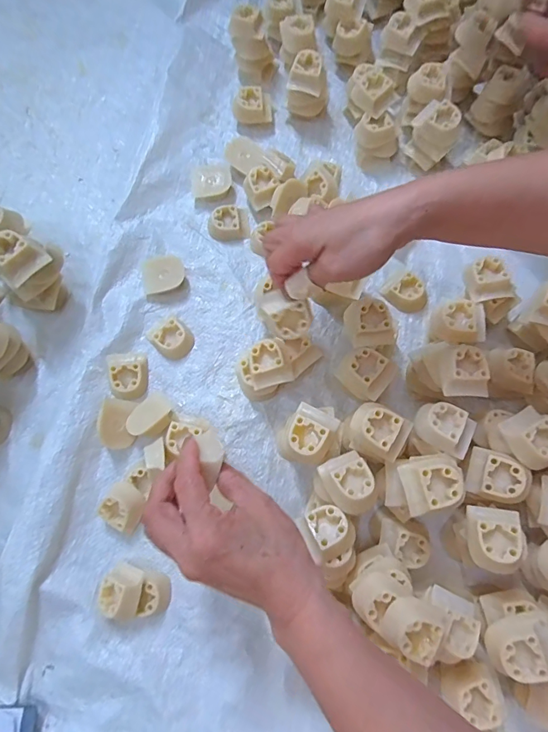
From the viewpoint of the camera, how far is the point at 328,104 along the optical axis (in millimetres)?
491

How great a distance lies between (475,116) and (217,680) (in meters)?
0.622

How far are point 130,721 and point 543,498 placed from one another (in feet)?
1.273

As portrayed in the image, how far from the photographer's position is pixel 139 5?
0.526m

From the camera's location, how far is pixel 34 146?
493 mm

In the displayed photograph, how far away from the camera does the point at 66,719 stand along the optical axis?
34.2 centimetres

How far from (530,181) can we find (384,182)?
0.828 feet

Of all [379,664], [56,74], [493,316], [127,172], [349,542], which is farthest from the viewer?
[56,74]

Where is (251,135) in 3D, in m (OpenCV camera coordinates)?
(-0.027, -0.277, 0.489)

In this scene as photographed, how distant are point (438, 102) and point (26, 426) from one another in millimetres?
540

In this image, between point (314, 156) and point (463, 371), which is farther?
point (314, 156)

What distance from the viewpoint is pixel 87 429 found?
0.393 metres

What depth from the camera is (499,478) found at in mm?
334

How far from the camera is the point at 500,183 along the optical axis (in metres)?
0.248

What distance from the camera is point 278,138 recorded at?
1.607 feet

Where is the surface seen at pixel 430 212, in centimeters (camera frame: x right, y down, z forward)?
(10.0, -9.8, 25.9)

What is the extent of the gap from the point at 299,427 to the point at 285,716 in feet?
0.808

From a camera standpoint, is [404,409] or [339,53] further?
[339,53]

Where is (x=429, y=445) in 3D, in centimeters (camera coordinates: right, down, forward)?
(13.0, 6.7, 34.0)

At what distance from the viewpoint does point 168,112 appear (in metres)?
0.468

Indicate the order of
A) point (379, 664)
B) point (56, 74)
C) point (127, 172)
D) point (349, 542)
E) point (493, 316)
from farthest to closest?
point (56, 74), point (127, 172), point (493, 316), point (349, 542), point (379, 664)

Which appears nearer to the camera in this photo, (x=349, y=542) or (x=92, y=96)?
(x=349, y=542)

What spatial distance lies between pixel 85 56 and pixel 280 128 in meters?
0.275
